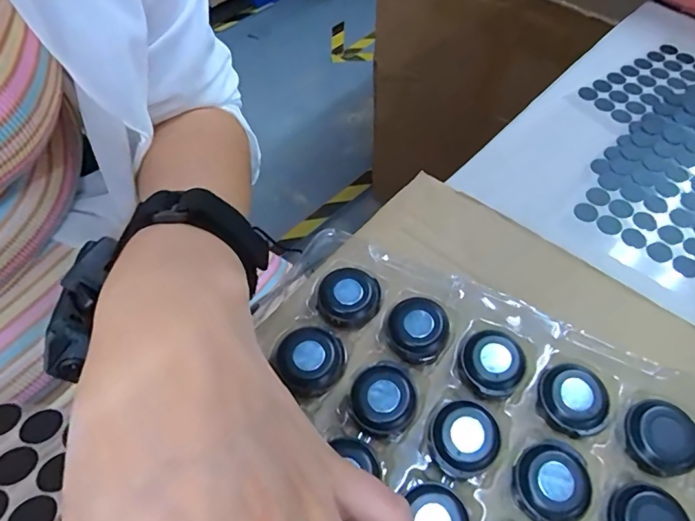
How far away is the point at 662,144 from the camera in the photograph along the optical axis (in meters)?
0.284

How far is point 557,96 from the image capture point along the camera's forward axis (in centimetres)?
30.4

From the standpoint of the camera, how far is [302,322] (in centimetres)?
22.0

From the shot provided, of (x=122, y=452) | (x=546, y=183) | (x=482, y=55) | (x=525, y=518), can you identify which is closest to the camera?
(x=122, y=452)

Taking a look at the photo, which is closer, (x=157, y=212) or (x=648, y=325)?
(x=157, y=212)

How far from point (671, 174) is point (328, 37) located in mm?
1446

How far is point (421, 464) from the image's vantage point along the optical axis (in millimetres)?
180

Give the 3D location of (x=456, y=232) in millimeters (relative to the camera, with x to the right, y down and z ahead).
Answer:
(64, -16, 256)

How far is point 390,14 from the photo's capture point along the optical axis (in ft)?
2.448

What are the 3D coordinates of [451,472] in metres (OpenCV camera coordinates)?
(0.042, 0.086, 0.179)

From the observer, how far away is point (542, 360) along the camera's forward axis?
0.198 meters

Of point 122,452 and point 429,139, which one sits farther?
point 429,139

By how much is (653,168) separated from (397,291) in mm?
194

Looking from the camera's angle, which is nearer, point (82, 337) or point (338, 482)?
point (338, 482)

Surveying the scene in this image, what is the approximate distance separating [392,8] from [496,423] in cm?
73.3

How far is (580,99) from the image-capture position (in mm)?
312

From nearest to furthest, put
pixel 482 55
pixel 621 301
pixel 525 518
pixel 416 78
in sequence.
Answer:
pixel 525 518, pixel 621 301, pixel 482 55, pixel 416 78

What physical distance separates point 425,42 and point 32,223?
647 mm

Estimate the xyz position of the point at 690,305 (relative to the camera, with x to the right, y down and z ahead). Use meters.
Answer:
(0.182, 0.024, 0.224)

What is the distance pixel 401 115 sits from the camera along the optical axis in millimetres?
840

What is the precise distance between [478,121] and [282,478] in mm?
709

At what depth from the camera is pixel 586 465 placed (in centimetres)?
17.5

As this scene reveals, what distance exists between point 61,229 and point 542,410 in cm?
30.9
